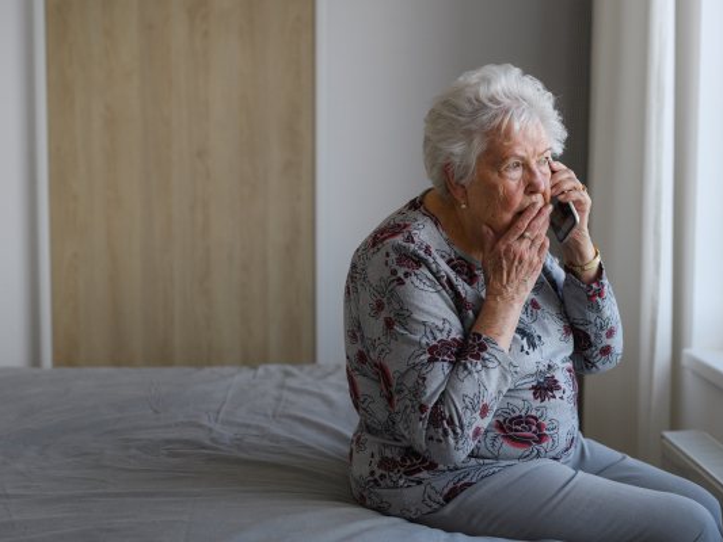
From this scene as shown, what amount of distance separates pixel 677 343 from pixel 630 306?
193 millimetres

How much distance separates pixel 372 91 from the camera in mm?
3176

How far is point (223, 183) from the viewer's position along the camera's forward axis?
3112 mm

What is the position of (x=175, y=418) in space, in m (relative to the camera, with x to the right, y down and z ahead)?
(-0.46, 0.36, 1.71)

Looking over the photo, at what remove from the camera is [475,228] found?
129 centimetres

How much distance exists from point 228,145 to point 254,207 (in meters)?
0.30

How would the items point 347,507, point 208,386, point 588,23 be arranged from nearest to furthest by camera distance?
point 347,507 < point 208,386 < point 588,23

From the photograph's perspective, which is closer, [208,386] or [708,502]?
[708,502]

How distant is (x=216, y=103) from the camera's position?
3.08 m

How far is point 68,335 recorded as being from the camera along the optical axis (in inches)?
125

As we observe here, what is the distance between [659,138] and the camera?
2.03 m

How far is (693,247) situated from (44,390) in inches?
73.1

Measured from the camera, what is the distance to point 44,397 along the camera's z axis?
1830mm

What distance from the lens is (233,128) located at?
3.09m

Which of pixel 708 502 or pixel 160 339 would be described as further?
pixel 160 339

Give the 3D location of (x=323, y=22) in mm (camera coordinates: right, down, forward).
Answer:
(-167, -1094, 3057)

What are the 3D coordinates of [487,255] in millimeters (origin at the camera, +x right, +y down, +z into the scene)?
(221, -27, 1218)

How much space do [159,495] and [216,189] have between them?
203 centimetres

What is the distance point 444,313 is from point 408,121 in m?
2.19

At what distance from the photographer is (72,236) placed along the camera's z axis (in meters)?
3.12

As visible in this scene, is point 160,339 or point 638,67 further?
point 160,339

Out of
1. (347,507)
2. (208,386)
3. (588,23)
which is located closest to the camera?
(347,507)

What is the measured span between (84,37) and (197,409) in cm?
202
